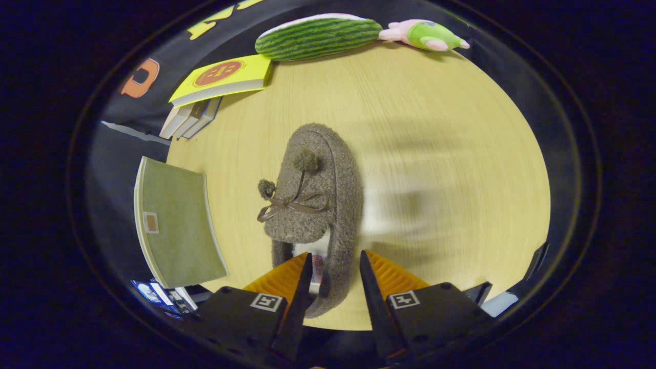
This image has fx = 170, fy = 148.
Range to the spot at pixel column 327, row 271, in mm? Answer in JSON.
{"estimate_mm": 129}
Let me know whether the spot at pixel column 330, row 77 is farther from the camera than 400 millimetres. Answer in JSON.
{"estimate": false}
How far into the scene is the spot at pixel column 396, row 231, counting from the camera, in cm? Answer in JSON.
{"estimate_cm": 17}
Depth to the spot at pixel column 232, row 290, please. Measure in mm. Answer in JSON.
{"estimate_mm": 61}
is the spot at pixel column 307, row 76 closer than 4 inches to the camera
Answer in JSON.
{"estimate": false}
